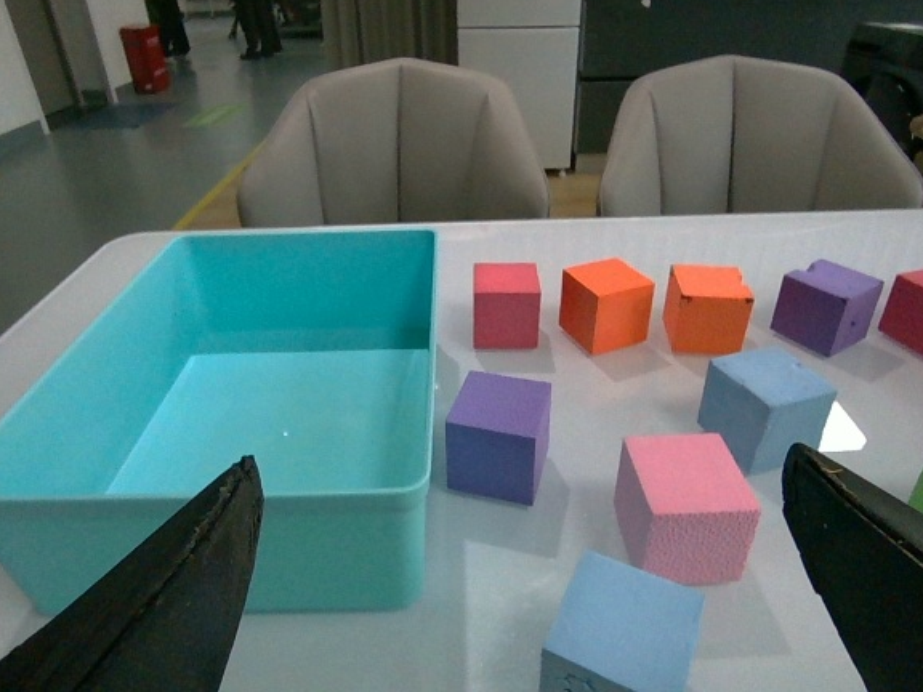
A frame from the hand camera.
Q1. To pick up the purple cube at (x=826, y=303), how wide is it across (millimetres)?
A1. Roughly 84 mm

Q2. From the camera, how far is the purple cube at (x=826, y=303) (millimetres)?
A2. Roughly 549 mm

